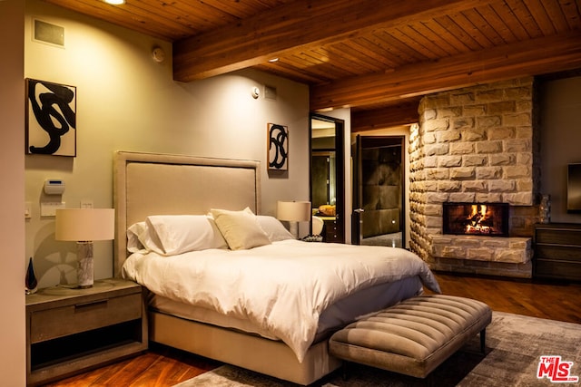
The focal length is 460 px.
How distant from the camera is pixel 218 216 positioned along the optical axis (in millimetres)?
4070

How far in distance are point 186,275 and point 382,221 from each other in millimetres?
7878

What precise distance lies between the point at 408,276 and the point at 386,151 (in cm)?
715

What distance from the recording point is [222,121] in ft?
15.8

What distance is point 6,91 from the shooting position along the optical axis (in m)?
2.50

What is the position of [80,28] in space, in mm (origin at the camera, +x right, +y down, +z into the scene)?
(-1637, -1287, 3566)

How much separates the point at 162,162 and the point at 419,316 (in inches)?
99.3

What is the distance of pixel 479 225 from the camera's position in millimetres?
6430

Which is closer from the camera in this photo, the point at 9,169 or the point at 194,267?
the point at 9,169

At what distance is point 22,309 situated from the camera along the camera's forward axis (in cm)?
258

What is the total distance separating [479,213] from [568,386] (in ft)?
12.9

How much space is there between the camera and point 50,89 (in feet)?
11.0

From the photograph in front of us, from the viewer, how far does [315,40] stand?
10.9ft

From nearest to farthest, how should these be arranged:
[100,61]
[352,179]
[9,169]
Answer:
[9,169] < [100,61] < [352,179]

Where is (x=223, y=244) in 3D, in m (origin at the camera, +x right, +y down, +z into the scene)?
(-0.58, 0.44, 3.98)

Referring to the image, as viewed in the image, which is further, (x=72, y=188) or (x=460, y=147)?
(x=460, y=147)

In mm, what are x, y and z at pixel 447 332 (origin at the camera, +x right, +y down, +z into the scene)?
(903, 801, 2639)

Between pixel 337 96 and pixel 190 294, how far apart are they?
11.4 feet

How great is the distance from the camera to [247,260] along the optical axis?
3086 mm

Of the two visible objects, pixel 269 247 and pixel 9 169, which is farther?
pixel 269 247

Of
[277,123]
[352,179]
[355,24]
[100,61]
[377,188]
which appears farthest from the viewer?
[377,188]

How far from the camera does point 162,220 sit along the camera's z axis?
372cm

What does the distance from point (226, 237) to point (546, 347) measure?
2634mm
